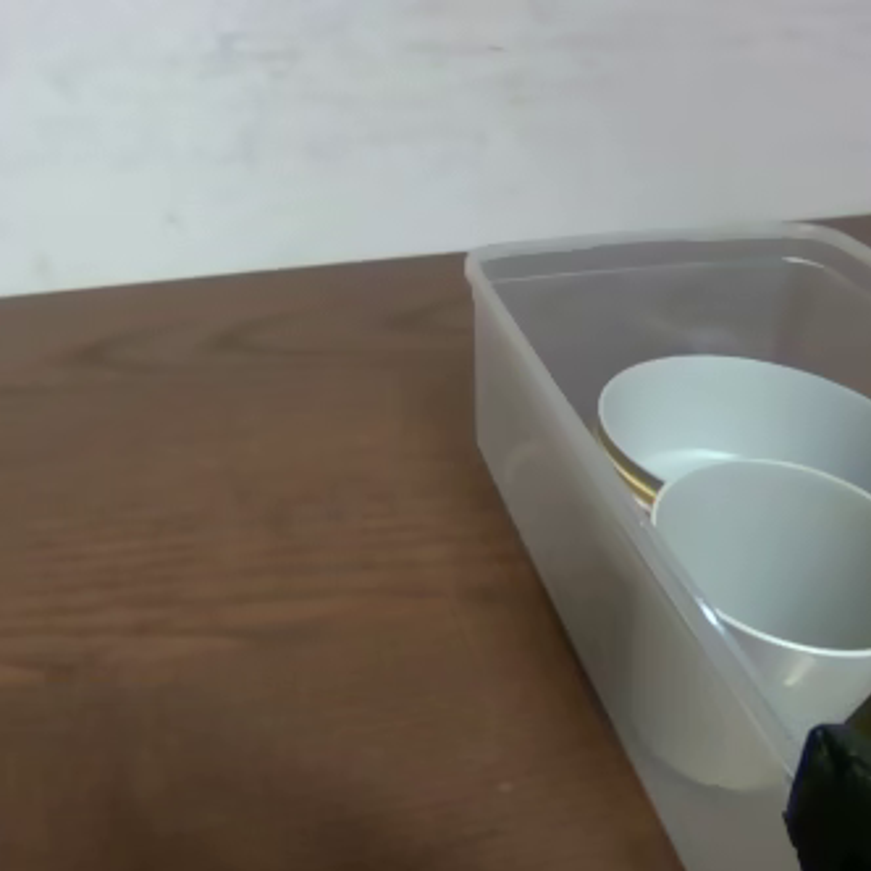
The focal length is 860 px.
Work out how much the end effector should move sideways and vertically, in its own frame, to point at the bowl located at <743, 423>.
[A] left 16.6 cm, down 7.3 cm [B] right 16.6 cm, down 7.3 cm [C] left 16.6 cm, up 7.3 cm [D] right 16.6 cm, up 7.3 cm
[B] right 16.6 cm, down 7.3 cm

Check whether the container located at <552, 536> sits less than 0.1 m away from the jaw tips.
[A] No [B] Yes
[A] No

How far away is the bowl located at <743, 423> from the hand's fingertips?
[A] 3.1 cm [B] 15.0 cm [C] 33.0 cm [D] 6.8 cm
[C] 33.0 cm

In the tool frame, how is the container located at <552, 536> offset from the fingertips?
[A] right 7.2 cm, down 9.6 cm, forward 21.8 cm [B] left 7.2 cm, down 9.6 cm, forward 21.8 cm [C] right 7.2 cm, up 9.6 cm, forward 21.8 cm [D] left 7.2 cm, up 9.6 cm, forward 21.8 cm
[A] right 7.2 cm, down 9.6 cm, forward 21.8 cm

